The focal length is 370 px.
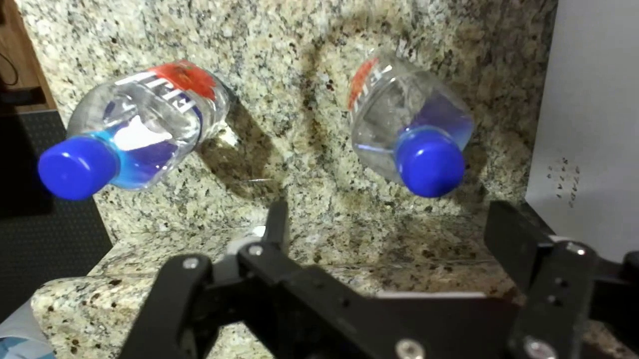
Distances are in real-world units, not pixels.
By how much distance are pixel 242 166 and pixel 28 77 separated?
4.176ft

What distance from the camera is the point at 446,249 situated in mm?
333

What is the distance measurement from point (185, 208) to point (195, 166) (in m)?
0.053

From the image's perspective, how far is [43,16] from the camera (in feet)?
1.061

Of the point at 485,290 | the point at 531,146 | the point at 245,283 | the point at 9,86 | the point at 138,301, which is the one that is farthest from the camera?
the point at 9,86

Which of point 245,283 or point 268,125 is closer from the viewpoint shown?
point 245,283

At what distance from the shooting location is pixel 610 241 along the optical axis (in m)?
0.245

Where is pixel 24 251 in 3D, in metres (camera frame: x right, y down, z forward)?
(-1.221, 0.290, 1.504)

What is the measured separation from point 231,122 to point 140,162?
0.144 m

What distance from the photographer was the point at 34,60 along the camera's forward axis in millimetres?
1192

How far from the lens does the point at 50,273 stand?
1545 mm

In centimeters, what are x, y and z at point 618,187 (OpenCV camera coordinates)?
(19.0, 0.4, 23.5)

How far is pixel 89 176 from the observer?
7.27 inches

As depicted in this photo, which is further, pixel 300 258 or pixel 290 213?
pixel 290 213

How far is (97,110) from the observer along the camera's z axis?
0.211 metres

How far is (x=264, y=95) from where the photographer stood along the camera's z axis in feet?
1.123

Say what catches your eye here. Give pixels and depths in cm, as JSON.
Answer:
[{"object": "white box", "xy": [589, 149], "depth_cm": 26.2}]

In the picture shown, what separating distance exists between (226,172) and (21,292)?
5.848 feet
